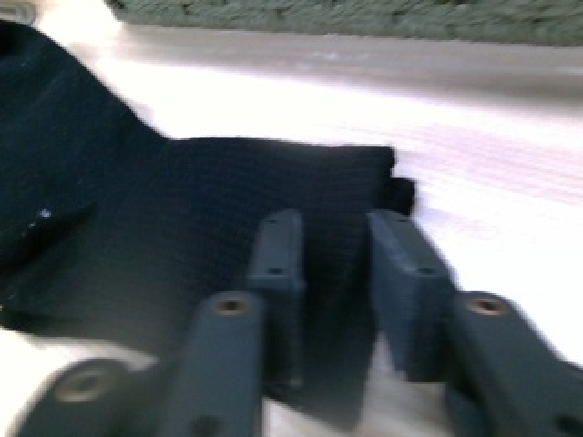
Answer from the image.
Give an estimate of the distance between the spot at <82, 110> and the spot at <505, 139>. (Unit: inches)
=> 7.3 inches
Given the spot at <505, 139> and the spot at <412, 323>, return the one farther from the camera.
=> The spot at <505, 139>
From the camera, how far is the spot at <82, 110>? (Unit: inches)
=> 7.7 inches
